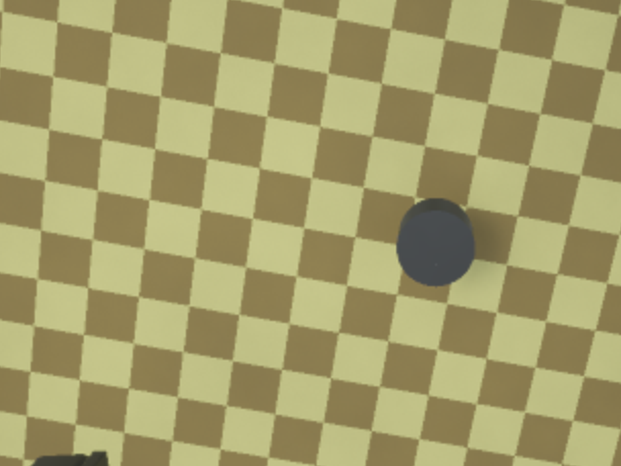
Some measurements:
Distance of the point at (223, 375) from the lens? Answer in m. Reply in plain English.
About 0.331 m from the camera.
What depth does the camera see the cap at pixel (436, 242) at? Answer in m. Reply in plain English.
That's 0.283 m.
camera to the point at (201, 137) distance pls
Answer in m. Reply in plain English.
Approximately 0.308 m.
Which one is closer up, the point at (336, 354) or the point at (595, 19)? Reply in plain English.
It's the point at (595, 19).
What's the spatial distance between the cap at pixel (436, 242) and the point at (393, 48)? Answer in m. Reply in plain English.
Close to 0.071 m.
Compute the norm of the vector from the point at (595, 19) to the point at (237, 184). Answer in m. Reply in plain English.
Looks like 0.142 m.
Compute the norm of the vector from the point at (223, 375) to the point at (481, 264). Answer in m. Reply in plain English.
Close to 0.110 m.
